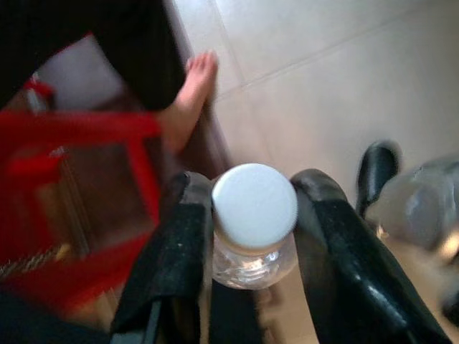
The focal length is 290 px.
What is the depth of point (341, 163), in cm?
62.0
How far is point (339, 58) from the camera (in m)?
0.613
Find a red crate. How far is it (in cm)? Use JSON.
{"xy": [78, 186], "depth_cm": 81.4}
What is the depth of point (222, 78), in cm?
68.3
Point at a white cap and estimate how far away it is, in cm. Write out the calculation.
Location: (254, 208)
Opposite edges: (236, 167), (274, 243)
Apparent size = √((274 − 236)² + (243 − 167)²) = 85 px
Actual size ≈ 2.5 cm
Distance from the camera = focal length × actual size / apparent size = 290 × 2.5 / 85 = 8.5 cm
